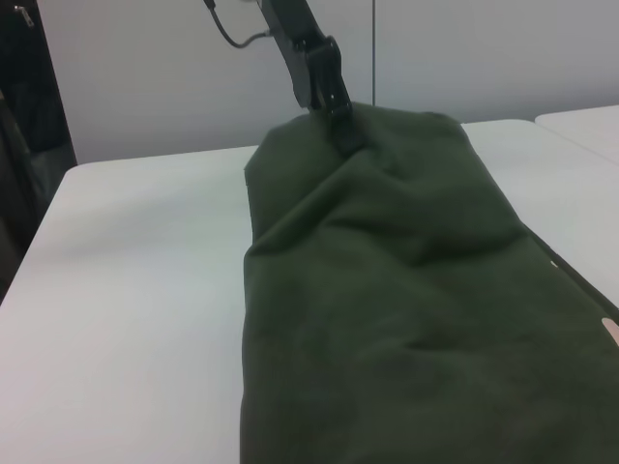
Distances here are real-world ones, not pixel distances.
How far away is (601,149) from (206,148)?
0.481 meters

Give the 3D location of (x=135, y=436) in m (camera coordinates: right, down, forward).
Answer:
(-0.094, 0.107, 0.311)

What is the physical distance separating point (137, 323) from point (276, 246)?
4.32 inches

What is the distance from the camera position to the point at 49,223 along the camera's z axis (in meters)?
0.555

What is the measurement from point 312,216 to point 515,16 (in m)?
0.498

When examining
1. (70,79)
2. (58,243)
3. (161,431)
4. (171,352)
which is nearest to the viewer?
(161,431)

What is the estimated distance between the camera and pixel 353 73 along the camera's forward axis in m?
0.777

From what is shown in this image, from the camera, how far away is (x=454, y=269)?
1.362 feet

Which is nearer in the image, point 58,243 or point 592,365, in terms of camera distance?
point 592,365

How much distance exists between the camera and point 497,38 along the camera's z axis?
78.5cm

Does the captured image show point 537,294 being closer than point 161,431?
No

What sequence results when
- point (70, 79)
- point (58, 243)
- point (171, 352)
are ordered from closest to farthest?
point (171, 352), point (58, 243), point (70, 79)

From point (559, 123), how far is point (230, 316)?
56.1cm

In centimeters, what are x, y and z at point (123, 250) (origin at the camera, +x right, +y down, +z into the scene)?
(-16.3, 1.5, 50.2)

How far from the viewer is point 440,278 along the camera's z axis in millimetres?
406

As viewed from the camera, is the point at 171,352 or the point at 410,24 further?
the point at 410,24

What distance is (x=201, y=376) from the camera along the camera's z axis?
0.351 meters

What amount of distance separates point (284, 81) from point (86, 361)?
1.607 ft

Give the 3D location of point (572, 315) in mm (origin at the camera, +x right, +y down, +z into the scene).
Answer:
(158, 50, 364)

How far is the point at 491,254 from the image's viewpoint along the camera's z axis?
1.395ft

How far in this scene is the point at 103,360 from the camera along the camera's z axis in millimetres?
370

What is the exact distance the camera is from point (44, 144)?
41.20 inches

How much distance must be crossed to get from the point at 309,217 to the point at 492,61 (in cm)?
47.9
